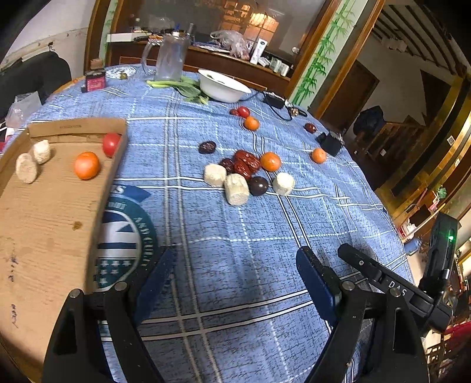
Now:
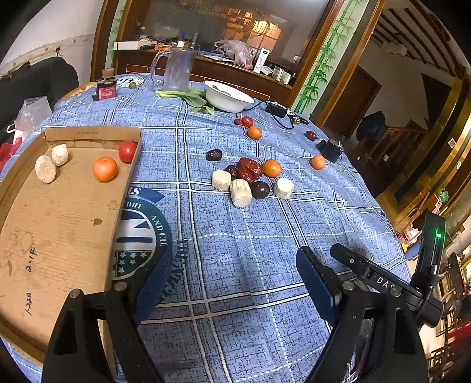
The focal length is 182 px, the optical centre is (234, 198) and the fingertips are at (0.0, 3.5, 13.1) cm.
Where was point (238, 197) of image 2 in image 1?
[234, 195]
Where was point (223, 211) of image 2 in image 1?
[217, 210]
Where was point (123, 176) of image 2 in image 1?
[106, 173]
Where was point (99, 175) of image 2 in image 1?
[79, 172]
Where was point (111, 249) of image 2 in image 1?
[90, 257]
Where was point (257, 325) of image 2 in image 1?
[255, 340]
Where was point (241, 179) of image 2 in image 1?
[237, 174]
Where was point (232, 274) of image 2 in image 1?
[227, 285]
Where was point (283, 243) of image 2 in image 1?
[284, 246]
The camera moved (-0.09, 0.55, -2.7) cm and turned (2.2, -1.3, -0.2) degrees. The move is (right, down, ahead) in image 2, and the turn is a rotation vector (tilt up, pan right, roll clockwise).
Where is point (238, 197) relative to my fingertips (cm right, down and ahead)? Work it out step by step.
In image 1: (234, 195)
Lens distortion: small
With the camera's turn undone = (234, 195) rotated by (-2.2, 1.3, 0.2) degrees = (238, 202)
Parallax in y = 202 − 197 = 5 px, too small to triangulate
Depth by eye ≈ 22.7 cm
Right of the camera = (x − centre x) × depth / focal length = (238 − 234) × 22.7 / 182 = 0.5 cm
Down from the camera = (y − centre y) × depth / focal length = (197 − 198) × 22.7 / 182 = -0.1 cm
From the fingertips = (right, down, depth) − fingertips = (0.5, -0.1, 22.7) − (0.0, 3.5, 13.1) = (0.5, -3.6, 9.6) cm
Between the fingers? no
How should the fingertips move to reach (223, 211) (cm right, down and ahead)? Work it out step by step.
In image 1: (217, 210)
Lens distortion: small
With the camera's turn undone = (217, 210) rotated by (-2.2, 1.3, 0.2) degrees = (221, 217)
Parallax in y = 217 − 211 = 6 px, too small to triangulate
Depth by eye ≈ 22.4 cm
Right of the camera = (x − centre x) × depth / focal length = (223 − 234) × 22.4 / 182 = -1.4 cm
Down from the camera = (y − centre y) × depth / focal length = (211 − 198) × 22.4 / 182 = 1.6 cm
From the fingertips = (right, down, depth) − fingertips = (-1.4, 1.6, 22.4) − (0.0, 3.5, 13.1) = (-1.4, -1.9, 9.3) cm
Between the fingers? no
